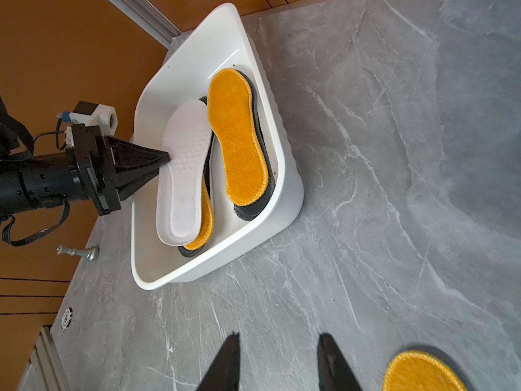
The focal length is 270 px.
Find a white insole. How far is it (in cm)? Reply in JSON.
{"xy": [186, 162], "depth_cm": 39.2}
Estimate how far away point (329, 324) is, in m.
0.255
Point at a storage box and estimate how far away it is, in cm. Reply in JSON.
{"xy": [202, 40], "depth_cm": 43.7}
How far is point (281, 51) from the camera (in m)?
0.408
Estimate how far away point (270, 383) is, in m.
0.271
